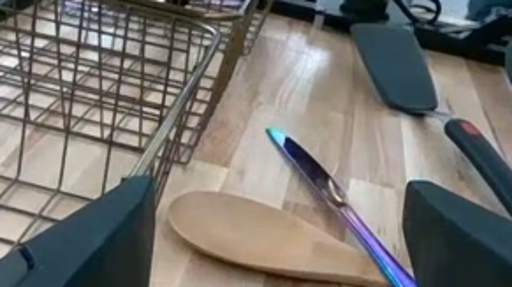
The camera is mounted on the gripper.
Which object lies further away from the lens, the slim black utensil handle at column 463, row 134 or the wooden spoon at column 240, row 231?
the slim black utensil handle
